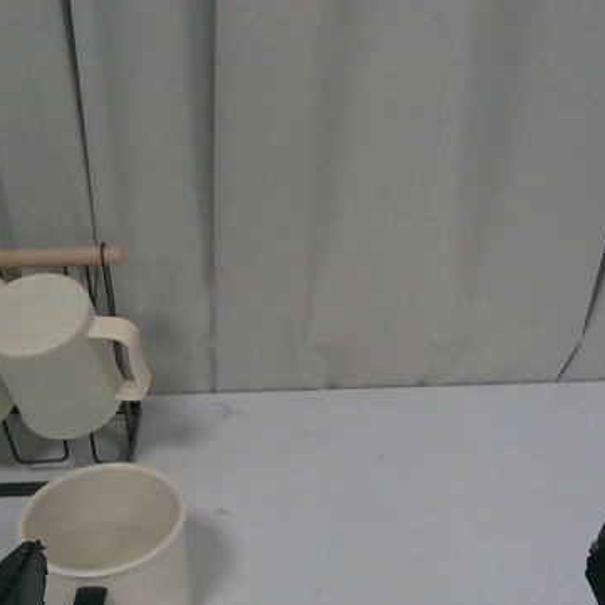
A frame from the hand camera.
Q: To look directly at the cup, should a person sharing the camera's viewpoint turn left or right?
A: left
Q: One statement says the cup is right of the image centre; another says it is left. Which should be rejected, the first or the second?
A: the first
